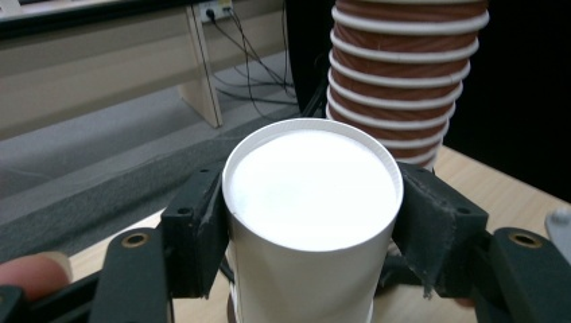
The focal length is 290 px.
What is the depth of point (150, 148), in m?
1.574
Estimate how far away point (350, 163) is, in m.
0.094
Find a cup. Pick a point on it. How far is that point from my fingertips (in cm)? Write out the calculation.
Where the fingertips would meet: at (310, 181), depth: about 11.4 cm
Cup: at (311, 179), depth: about 9.0 cm
Ahead = object depth - fingertip depth = 9.0 - 11.4 = -2.4 cm
Right of the fingertips: about -0.2 cm
Down from the fingertips: about -0.2 cm
Straight-line distance = sqrt(ahead^2 + right^2 + down^2) = sqrt((-2.4)^2 + (-0.2)^2 + (-0.2)^2) = 2.4 cm
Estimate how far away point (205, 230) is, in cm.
7.4
